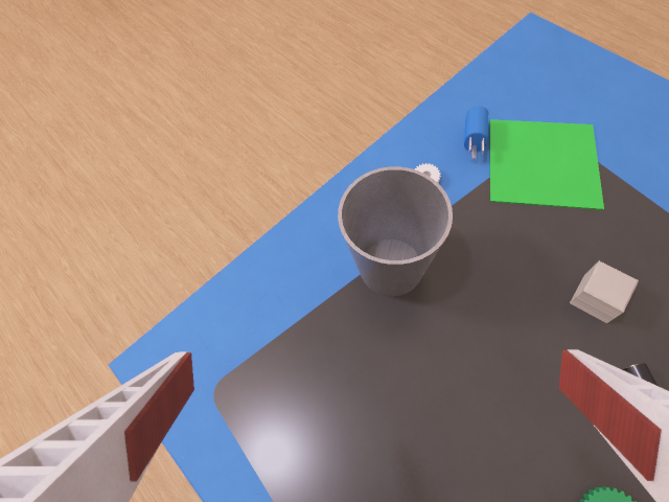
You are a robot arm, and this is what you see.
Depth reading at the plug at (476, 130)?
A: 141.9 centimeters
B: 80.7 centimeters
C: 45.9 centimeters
C
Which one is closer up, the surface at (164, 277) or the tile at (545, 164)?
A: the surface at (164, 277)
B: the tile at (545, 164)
B
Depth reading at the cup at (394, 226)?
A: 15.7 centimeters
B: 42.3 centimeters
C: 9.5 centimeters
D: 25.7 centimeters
B
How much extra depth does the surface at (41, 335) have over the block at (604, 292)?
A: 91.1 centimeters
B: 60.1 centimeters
A
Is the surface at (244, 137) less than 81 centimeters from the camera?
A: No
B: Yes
A
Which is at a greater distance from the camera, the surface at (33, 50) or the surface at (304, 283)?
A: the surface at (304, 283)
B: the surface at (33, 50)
B
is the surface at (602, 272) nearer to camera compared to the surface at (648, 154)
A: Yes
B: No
A
